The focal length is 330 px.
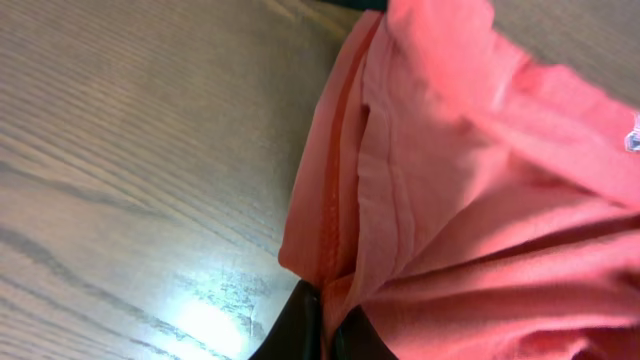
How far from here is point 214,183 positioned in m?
0.244

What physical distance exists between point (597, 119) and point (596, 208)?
3.12 inches

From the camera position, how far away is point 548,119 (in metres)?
0.276

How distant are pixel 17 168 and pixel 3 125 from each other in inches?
1.27

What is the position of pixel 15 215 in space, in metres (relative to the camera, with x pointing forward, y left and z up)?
(0.223, 0.213, -0.024)

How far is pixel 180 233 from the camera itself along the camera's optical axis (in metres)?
0.237

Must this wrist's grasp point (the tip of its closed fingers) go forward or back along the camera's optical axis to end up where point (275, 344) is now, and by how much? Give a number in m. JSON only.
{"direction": "back", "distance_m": 0.036}

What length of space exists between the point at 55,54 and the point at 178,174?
0.126 metres

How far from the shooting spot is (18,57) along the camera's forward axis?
0.233 m

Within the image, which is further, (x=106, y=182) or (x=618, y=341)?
(x=618, y=341)

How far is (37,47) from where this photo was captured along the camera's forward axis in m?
0.235

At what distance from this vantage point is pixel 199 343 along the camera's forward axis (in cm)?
23.2

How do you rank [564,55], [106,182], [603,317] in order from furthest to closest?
[564,55], [603,317], [106,182]

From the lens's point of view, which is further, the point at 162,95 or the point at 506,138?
the point at 506,138

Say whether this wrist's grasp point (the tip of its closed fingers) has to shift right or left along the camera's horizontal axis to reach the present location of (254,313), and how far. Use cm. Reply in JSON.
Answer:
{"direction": "left", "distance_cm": 4.9}

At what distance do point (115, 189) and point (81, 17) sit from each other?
0.133m

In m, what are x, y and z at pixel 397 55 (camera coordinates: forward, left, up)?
(0.257, -0.060, 0.099)

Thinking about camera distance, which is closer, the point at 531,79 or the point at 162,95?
the point at 162,95

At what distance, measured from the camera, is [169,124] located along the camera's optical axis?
24.3 centimetres

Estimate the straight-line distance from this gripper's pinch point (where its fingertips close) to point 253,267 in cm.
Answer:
15.8

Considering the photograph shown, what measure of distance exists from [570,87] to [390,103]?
0.563 ft

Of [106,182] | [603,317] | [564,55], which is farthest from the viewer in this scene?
[564,55]

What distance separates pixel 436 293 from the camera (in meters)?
0.234

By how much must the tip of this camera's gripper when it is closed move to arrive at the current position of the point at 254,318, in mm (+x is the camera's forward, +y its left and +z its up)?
(144, 49, -68)

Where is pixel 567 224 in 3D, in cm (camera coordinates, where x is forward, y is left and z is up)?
(26.9, -20.5, -3.7)

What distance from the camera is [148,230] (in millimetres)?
234

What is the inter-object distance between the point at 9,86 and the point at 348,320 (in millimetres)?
296
